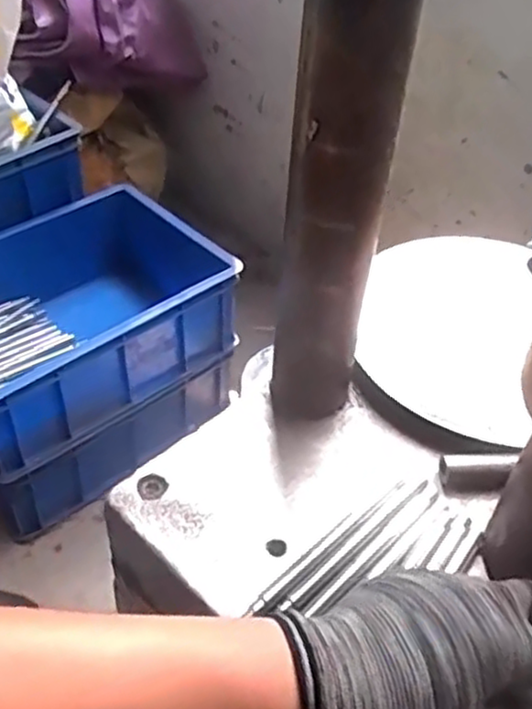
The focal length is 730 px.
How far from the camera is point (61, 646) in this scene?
0.351 meters

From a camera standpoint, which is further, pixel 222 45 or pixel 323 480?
pixel 222 45

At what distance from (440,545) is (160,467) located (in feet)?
0.680

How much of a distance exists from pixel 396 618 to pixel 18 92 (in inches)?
38.08

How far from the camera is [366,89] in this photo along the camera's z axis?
404mm

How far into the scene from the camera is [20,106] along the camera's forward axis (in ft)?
3.403

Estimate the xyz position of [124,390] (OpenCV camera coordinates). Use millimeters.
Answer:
(-186, 47, 953)

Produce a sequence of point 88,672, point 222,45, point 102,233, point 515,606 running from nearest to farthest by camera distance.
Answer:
1. point 88,672
2. point 515,606
3. point 102,233
4. point 222,45

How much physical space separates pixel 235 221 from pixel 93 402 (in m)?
0.661

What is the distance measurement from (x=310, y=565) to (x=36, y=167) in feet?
2.453

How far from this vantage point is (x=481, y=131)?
1.023 metres

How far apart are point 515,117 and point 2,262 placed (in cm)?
74.9

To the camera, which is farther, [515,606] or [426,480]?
[426,480]

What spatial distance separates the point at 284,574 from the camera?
0.480 m

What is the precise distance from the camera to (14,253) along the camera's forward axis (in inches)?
41.31

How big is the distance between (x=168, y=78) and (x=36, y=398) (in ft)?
2.301

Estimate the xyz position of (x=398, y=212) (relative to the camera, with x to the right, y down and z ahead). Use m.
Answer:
(0.212, -0.228, 1.163)

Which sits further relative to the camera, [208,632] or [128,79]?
[128,79]

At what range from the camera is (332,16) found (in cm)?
37.9

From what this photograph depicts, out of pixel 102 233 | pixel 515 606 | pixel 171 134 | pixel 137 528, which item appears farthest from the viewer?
pixel 171 134

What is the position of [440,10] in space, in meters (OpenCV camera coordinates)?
(0.235, -0.463, 0.972)

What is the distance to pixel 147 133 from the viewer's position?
133.4 cm

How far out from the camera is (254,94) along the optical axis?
4.303 ft
